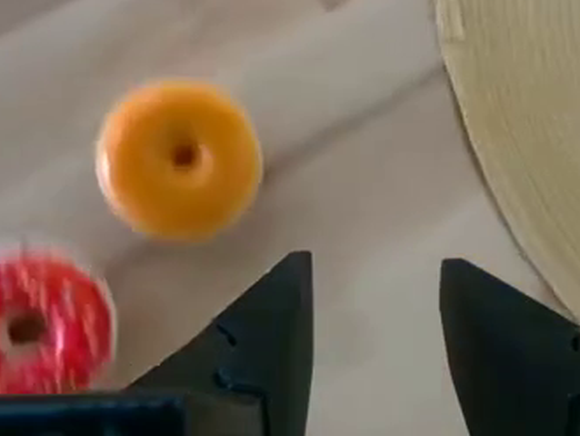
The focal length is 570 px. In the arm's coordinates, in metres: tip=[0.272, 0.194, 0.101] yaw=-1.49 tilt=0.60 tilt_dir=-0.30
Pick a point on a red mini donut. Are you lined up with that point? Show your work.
Red mini donut: pixel (21, 320)
Spot straight below the gripper: (304, 287)
Offset right in the image: about -0.080 m
Offset up in the image: about -0.010 m
Image right, in the arm's axes = (cos(yaw), sin(yaw)) = (cos(-1.49), sin(-1.49)) = (0.081, -0.997)
Image up, in the arm's axes = (-sin(yaw), cos(yaw)) = (0.997, 0.081)
Move = offset right * image right + offset up * image up = -0.080 * (0.081, -0.997) + (-0.010) * (0.997, 0.081) = (-0.016, 0.079) m
New position = tip + move = (0.272, 0.194) + (-0.016, 0.079) = (0.256, 0.273) m
Distance to move = sqrt((-0.016)^2 + 0.079^2) = 0.081 m
Lined up (within 0.02 m)? 0.081 >= 0.02, so no
